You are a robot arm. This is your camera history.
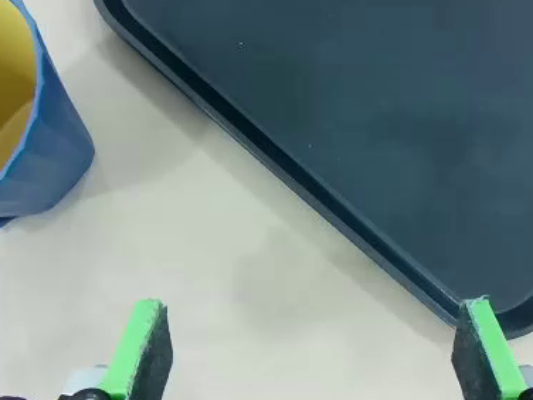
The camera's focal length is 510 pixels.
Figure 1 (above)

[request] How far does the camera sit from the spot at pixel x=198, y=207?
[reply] 26.1 centimetres.
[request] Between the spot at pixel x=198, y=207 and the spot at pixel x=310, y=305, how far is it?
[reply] 7.7 centimetres.
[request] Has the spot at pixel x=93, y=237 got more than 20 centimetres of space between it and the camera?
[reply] Yes.
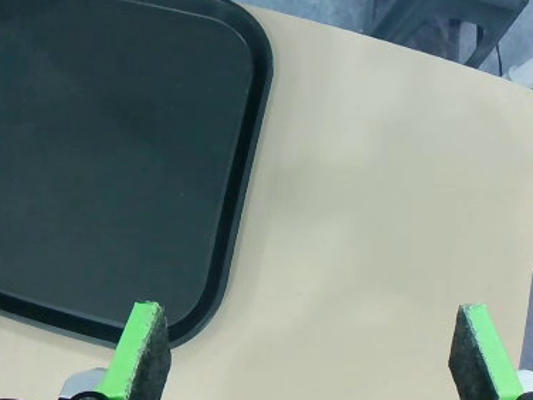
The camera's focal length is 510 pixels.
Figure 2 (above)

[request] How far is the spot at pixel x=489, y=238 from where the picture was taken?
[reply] 38.5 centimetres.
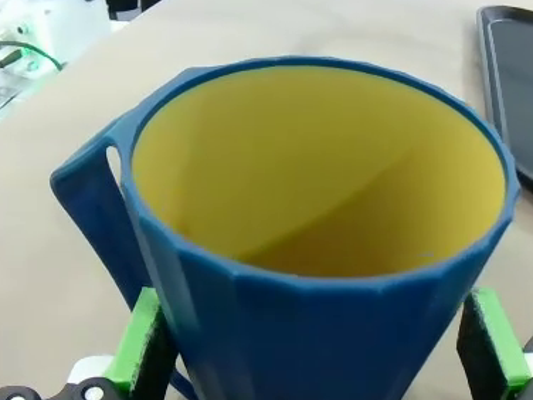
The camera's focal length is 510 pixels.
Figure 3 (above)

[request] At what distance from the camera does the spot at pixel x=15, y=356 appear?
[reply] 19.2 centimetres.
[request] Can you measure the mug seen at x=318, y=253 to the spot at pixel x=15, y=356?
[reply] 13.6 centimetres.
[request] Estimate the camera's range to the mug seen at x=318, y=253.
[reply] 15.9 centimetres.
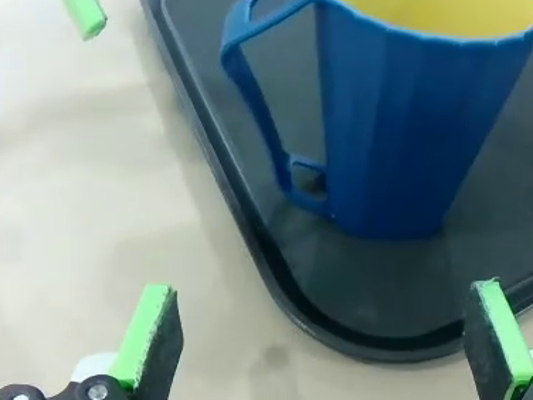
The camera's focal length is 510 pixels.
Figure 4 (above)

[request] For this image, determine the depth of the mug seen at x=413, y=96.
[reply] 14.7 centimetres.
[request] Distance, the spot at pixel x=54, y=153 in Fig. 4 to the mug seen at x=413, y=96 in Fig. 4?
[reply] 20.4 centimetres.
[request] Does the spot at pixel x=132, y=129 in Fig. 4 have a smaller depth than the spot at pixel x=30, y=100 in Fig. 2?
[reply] Yes.
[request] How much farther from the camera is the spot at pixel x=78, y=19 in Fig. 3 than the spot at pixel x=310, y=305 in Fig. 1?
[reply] 36.1 centimetres.
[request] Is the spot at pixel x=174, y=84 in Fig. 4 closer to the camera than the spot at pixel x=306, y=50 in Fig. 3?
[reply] Yes.
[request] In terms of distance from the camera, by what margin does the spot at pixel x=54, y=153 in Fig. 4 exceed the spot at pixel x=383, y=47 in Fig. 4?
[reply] 13.5 centimetres.
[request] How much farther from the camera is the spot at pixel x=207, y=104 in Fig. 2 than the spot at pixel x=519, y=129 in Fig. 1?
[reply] 9.1 centimetres.
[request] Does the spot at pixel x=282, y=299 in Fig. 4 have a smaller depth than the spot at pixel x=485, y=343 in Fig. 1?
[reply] No.
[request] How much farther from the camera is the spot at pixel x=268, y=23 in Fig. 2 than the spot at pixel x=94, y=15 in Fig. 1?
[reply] 12.8 centimetres.
